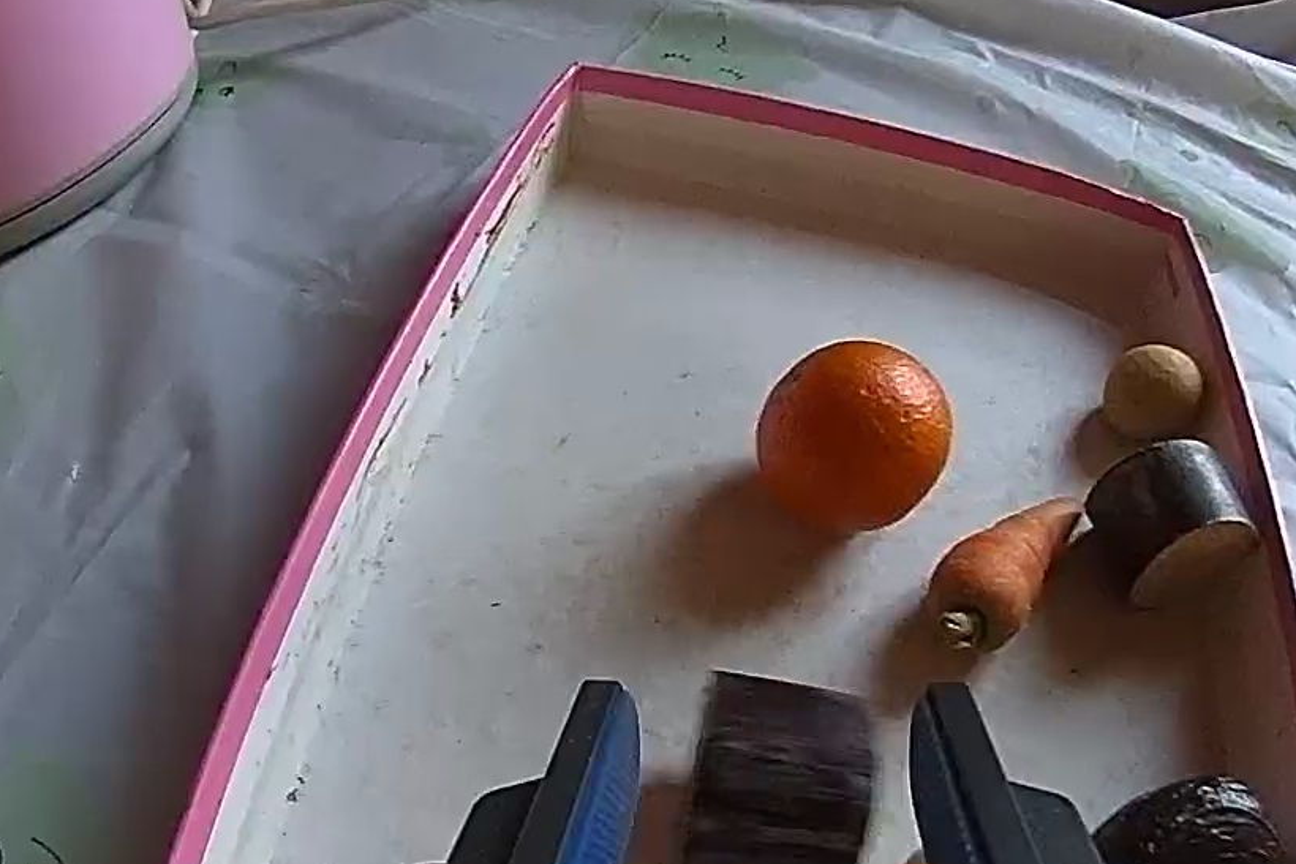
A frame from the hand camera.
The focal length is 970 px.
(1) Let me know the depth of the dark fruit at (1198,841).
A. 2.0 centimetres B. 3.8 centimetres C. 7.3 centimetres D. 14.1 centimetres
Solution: D
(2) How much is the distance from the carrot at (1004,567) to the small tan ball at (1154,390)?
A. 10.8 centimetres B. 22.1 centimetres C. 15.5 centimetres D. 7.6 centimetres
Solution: D
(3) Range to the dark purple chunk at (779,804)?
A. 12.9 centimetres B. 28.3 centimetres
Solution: A
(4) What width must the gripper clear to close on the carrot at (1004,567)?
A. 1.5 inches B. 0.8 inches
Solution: B
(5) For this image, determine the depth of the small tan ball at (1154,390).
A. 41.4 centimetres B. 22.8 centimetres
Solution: B
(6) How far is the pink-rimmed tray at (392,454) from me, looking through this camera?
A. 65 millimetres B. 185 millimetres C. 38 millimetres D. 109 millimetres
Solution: B
